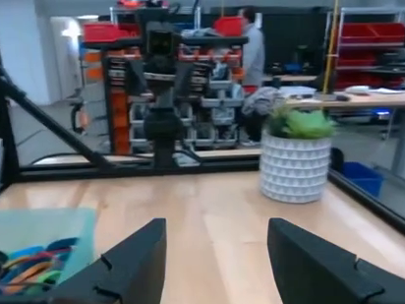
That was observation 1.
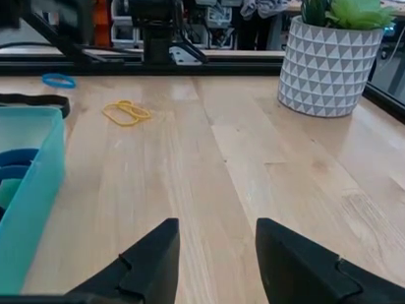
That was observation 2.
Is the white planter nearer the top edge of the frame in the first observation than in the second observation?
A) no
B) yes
A
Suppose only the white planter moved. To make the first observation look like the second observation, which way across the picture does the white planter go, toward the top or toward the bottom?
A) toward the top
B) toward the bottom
A
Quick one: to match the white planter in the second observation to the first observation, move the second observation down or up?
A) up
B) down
B
